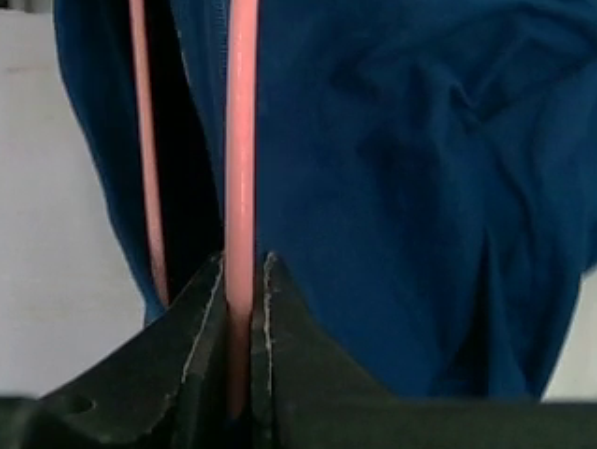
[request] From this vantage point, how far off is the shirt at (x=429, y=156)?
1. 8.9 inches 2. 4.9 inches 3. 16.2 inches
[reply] 3
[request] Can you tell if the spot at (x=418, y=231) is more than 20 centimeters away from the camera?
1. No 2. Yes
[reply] 2
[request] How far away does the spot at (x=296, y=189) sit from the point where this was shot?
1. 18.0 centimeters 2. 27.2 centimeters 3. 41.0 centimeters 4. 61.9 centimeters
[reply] 3
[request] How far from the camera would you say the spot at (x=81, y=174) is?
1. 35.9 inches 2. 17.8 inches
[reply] 2
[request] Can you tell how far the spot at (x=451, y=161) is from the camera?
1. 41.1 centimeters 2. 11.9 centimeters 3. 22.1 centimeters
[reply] 1
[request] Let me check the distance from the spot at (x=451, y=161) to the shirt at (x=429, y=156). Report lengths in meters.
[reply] 0.013 meters
